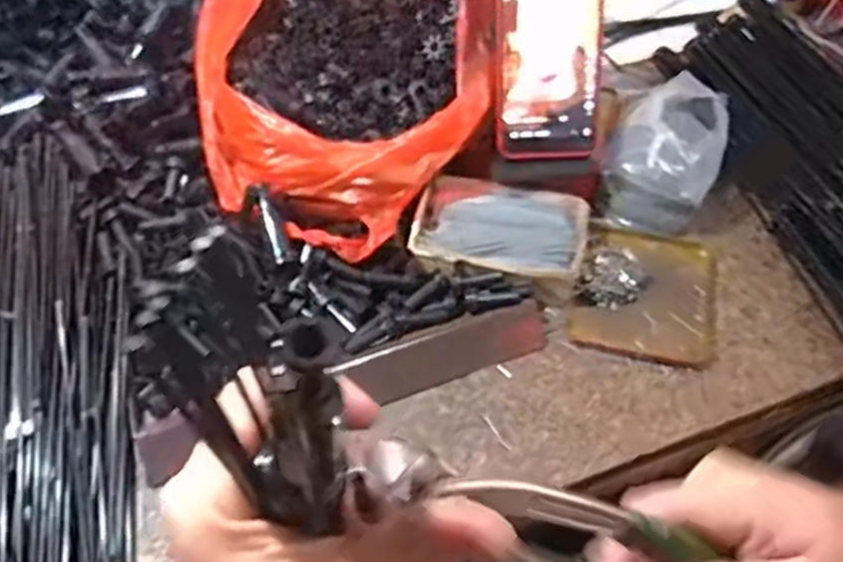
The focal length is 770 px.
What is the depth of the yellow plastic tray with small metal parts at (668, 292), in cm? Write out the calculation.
Opposite edges: (567, 308), (715, 337)
Actual size ≈ 11.5 cm
Size in the image = √((715 - 567)² + (337 - 308)²) = 151 px
Distance from the camera = focal length × actual size / size in the image = 770 × 11.5 / 151 = 58.6 cm
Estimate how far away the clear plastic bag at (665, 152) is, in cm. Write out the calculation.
Opposite edges: (675, 75), (675, 233)
Actual size ≈ 12.8 cm
Size in the image = 233 - 75 = 158 px
Distance from the camera = focal length × actual size / size in the image = 770 × 12.8 / 158 = 62.4 cm
